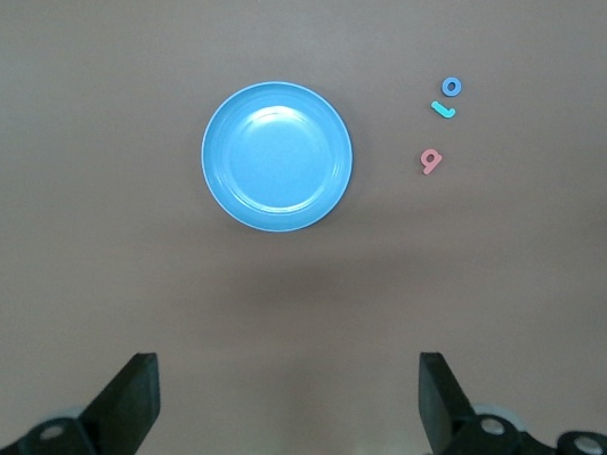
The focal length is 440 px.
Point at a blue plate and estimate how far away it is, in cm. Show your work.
Location: (275, 151)
Endpoints: (202, 156), (351, 156)
Size in the image = 351 - 202 = 149 px
Physical size ≈ 19.7 cm
Distance from the camera = focal length · physical size / size in the image = 440 · 19.7 / 149 = 58.2 cm
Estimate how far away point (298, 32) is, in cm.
57.5
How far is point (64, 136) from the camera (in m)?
0.599
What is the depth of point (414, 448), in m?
0.682
